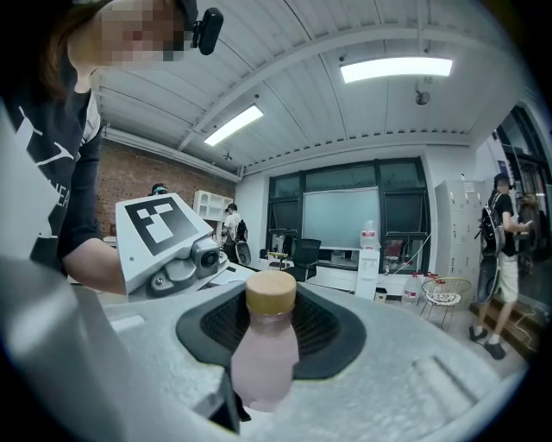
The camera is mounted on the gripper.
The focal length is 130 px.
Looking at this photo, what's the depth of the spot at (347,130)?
roughly 1.90 m
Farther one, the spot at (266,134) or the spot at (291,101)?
the spot at (266,134)
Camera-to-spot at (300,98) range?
roughly 1.41 m
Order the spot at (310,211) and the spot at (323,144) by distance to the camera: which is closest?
the spot at (323,144)
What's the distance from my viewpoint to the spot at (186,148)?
roughly 2.51 m
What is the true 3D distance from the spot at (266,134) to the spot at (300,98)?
roughly 0.97 m
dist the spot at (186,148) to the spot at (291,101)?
roughly 2.51 m
